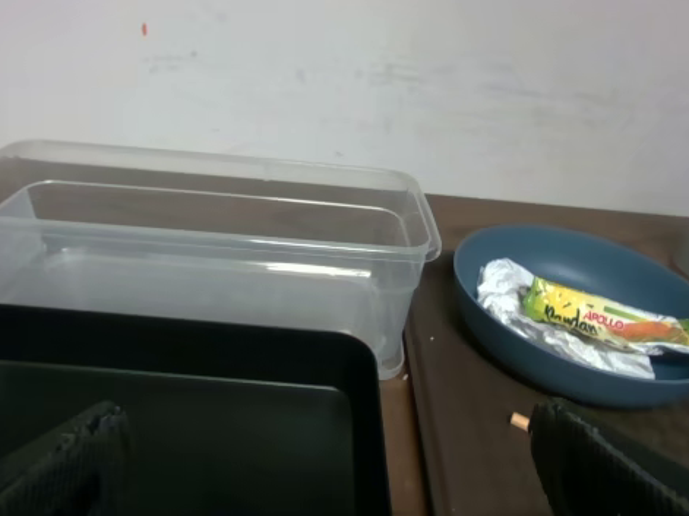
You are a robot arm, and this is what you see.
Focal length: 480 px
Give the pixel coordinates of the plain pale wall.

(443, 67)

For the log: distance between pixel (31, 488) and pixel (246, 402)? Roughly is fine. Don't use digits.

Two hundred thirty-eight millimetres.

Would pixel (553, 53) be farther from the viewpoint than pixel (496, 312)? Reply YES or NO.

YES.

